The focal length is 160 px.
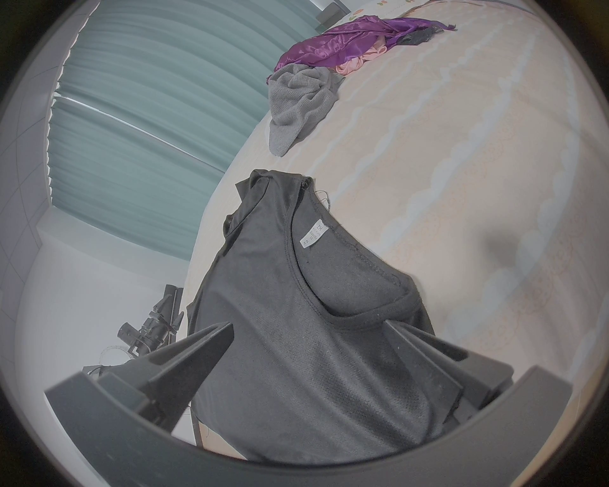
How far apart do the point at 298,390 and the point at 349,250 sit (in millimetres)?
129

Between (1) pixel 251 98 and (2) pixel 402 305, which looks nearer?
(2) pixel 402 305

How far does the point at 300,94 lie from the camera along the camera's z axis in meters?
0.242

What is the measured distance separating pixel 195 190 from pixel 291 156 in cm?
175.9

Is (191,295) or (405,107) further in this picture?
(191,295)

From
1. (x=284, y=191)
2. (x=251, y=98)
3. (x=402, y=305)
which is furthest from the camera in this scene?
(x=251, y=98)

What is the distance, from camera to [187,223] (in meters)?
1.821

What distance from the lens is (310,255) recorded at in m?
0.164

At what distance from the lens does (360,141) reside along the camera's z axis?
168 mm

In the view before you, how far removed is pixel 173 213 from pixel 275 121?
6.689ft

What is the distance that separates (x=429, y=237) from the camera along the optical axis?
93 millimetres

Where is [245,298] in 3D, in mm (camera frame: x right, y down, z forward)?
(-86, 81, 227)

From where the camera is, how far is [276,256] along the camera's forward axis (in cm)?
20.6

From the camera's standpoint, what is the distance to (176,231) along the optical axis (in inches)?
73.11

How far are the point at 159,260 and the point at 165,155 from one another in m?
1.555

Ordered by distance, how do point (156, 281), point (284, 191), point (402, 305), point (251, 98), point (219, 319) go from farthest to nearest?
1. point (156, 281)
2. point (251, 98)
3. point (219, 319)
4. point (284, 191)
5. point (402, 305)

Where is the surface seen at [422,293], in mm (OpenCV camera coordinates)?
(73, 31, 86)

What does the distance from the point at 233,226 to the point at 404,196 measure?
0.341 m

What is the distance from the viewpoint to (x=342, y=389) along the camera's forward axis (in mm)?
89

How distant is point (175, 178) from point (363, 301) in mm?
1986

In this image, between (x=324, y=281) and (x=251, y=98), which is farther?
(x=251, y=98)

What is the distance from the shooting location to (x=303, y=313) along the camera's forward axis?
144mm

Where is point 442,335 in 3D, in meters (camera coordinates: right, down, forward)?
(0.079, 0.053, 0.068)
